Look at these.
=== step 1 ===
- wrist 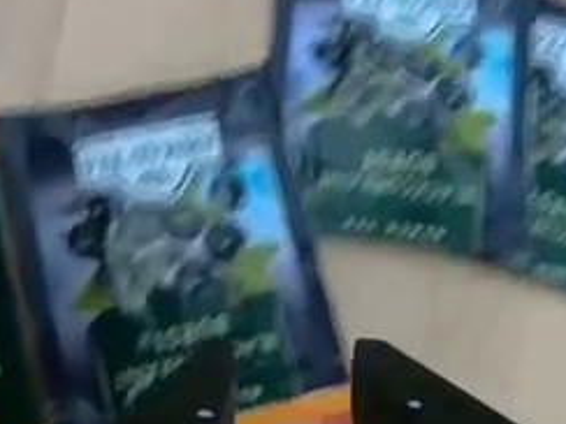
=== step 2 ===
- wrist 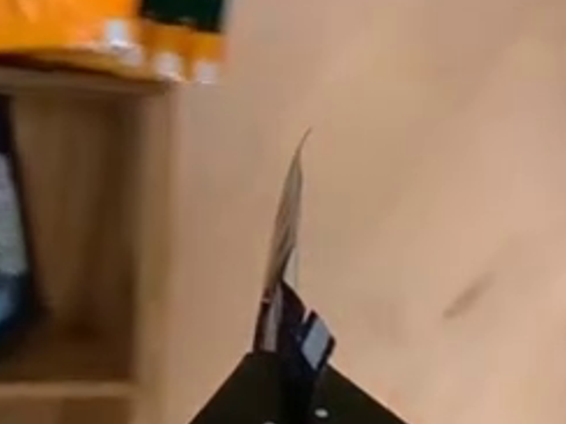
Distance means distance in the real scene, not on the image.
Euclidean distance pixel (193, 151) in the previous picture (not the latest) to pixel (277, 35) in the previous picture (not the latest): 37 millimeters
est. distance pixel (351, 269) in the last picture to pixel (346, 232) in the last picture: 13 millimeters
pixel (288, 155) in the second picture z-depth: 250 millimeters
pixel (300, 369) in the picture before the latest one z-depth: 168 millimeters
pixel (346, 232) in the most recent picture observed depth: 260 millimeters
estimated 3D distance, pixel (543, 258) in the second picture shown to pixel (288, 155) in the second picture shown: 110 millimeters
